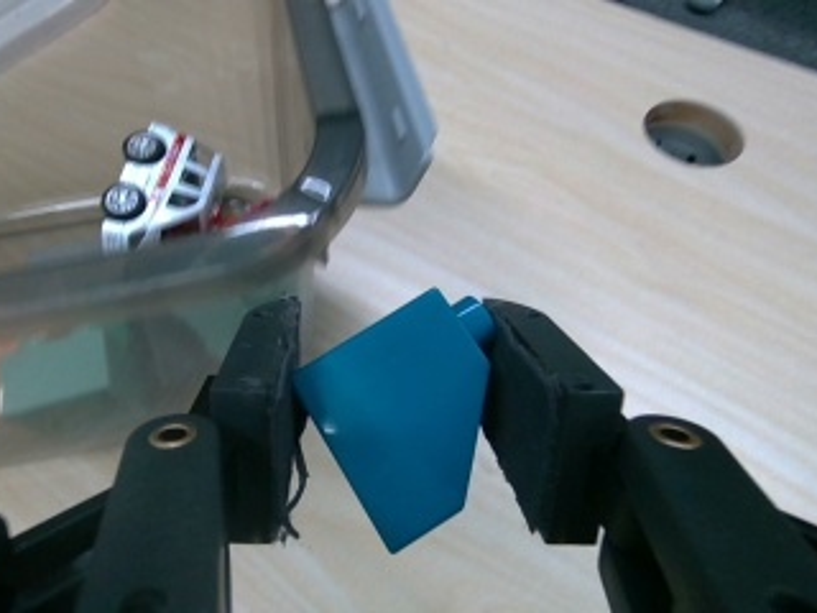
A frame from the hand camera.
Q: What does the blue plastic block measure across?
A: Around 2.7 cm, I'd say.
Q: Which is further into the scene, the blue plastic block or the white toy car?
A: The white toy car, by depth.
